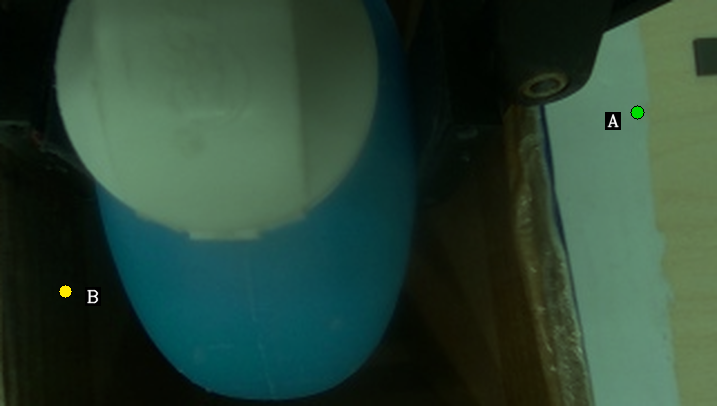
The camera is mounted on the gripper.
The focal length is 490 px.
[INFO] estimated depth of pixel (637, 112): 11 inches
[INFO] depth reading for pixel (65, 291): 4 inches
